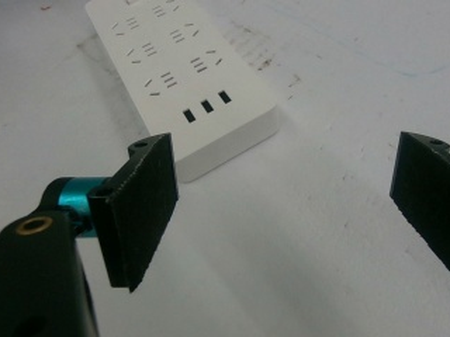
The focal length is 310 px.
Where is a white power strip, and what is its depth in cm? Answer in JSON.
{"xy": [203, 100], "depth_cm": 21.5}
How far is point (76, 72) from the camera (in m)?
0.288
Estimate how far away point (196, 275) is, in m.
0.186
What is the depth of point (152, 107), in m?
0.216
